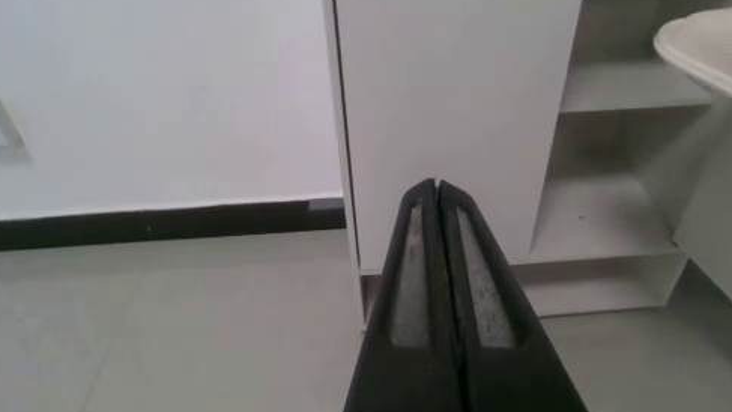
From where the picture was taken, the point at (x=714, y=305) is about 0.735 metres away.
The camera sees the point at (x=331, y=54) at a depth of 0.450 metres.
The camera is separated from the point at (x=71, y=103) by 0.736 metres.
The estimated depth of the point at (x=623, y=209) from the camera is 0.699 metres.
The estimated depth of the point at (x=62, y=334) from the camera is 0.750 metres.
